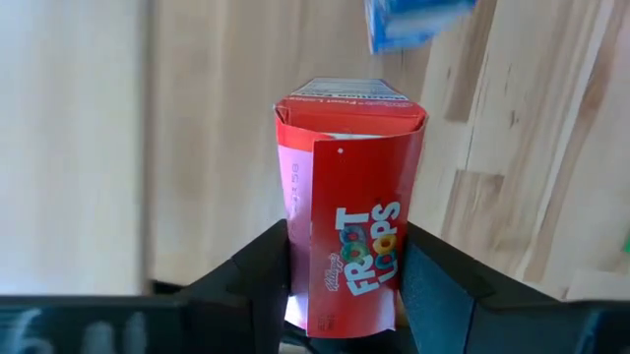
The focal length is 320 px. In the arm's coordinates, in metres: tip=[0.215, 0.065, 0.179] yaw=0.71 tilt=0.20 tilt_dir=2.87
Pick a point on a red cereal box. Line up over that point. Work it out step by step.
Red cereal box: at (350, 212)
Going straight down, the gripper lands at: (346, 235)
Offset right in the image: about 0.002 m
Offset up in the image: about 0.016 m
Image right, in the arm's axes = (cos(yaw), sin(yaw)) = (cos(0.71), sin(0.71)) = (0.758, 0.652)
Image up, in the arm's axes = (-sin(yaw), cos(yaw)) = (-0.652, 0.758)
Move = offset right * image right + offset up * image up = 0.002 * (0.758, 0.652) + 0.016 * (-0.652, 0.758) = (-0.009, 0.013) m
Target = tip + move = (0.215, 0.065) + (-0.009, 0.013) = (0.206, 0.078) m
Length of the move = sqrt((-0.009)^2 + 0.013^2) = 0.016 m
Lined up already (within 0.02 m)? 0.016 < 0.02, so yes
